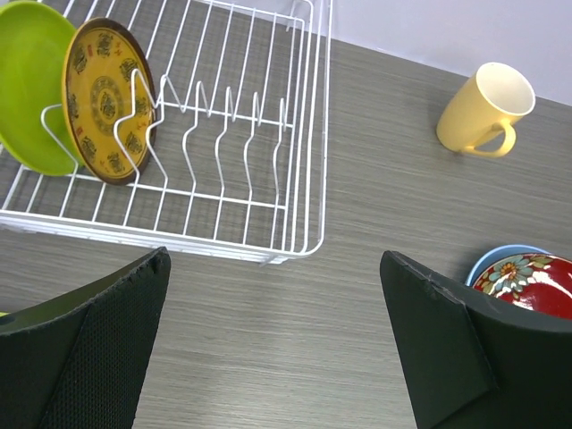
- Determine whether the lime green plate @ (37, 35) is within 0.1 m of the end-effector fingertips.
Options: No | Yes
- No
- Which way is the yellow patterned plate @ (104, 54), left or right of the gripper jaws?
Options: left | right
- left
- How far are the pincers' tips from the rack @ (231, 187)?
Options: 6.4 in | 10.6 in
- 10.6 in
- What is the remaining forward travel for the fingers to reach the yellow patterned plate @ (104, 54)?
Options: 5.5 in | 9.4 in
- 9.4 in
